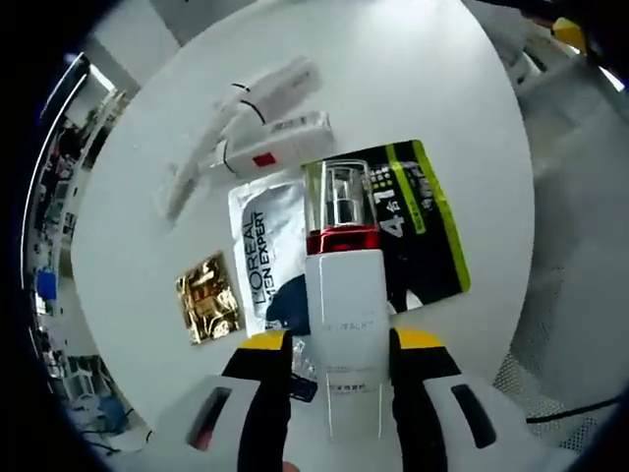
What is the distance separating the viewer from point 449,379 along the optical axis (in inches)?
2.25

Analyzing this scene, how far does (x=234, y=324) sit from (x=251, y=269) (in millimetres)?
46

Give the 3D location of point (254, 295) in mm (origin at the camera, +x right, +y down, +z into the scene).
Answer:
(-58, 38, 138)

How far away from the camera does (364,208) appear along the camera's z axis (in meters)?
0.110

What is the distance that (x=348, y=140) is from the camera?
6.04 inches

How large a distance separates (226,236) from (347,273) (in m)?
0.110

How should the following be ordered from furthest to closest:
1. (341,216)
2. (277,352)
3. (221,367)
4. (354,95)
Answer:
(354,95), (221,367), (341,216), (277,352)

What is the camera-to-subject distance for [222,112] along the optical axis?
5.80 inches

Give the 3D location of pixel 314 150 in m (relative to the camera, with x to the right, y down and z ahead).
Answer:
(-0.015, -0.069, 0.145)

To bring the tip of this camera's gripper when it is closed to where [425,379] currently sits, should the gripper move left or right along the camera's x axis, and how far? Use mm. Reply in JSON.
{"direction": "right", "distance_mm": 36}

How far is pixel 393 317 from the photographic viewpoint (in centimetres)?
12.4

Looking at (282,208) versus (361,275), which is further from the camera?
(282,208)

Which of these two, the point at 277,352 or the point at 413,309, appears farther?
the point at 413,309

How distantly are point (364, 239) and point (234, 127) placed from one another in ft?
0.497

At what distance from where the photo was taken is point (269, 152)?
0.137 meters

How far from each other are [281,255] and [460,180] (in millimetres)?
146

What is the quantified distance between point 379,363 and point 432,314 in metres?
0.057

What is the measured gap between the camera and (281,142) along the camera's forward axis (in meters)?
0.131

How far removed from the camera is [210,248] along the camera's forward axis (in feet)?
0.497

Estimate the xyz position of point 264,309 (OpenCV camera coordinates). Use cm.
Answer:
(-4.9, 4.6, 13.4)

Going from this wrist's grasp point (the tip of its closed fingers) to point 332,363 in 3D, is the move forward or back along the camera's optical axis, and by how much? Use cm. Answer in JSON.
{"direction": "back", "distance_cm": 3.7}

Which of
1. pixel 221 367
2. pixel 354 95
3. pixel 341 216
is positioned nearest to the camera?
pixel 341 216

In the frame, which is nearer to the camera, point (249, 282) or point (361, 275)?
point (361, 275)

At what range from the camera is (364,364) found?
8.6cm

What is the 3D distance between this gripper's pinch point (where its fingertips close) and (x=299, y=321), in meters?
0.022

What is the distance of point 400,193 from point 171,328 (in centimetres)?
23.8

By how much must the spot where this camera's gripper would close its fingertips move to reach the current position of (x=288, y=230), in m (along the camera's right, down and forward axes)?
(-0.030, -0.059, 0.018)
